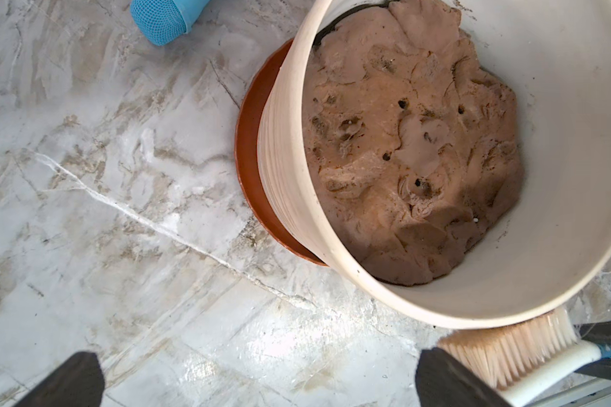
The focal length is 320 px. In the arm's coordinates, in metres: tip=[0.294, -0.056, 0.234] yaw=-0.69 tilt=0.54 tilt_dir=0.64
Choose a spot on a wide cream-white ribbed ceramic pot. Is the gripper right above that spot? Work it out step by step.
Wide cream-white ribbed ceramic pot: at (545, 18)
Spot straight below the gripper: (228, 252)
Gap right in the picture: about 0.198 m
Gap up in the picture: about 0.157 m
Picture right, in the arm's axes = (cos(yaw), sin(yaw)) = (cos(-0.69), sin(-0.69)) = (0.771, -0.637)
Picture up, in the arm's axes = (-sin(yaw), cos(yaw)) = (0.637, 0.771)
Move = gap right * picture right + gap up * picture up = 0.198 * (0.771, -0.637) + 0.157 * (0.637, 0.771) = (0.253, -0.005) m
Target = tip + move = (0.294, -0.056) + (0.253, -0.005) = (0.547, -0.061) m
Length of the move = sqrt(0.253^2 + (-0.005)^2) = 0.253 m
Lined up (within 0.02 m)? 0.253 >= 0.02, so no
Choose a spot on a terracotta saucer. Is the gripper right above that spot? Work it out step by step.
Terracotta saucer: at (258, 92)
Spot straight below the gripper: (228, 252)
Gap right in the picture: about 0.027 m
Gap up in the picture: about 0.143 m
Picture right, in the arm's axes = (cos(yaw), sin(yaw)) = (cos(-0.69), sin(-0.69)) = (0.771, -0.637)
Picture up, in the arm's axes = (-sin(yaw), cos(yaw)) = (0.637, 0.771)
Move = gap right * picture right + gap up * picture up = 0.027 * (0.771, -0.637) + 0.143 * (0.637, 0.771) = (0.112, 0.093) m
Target = tip + move = (0.294, -0.056) + (0.112, 0.093) = (0.406, 0.037) m
Length of the move = sqrt(0.112^2 + 0.093^2) = 0.146 m
Lined up (within 0.02 m)? 0.146 >= 0.02, so no
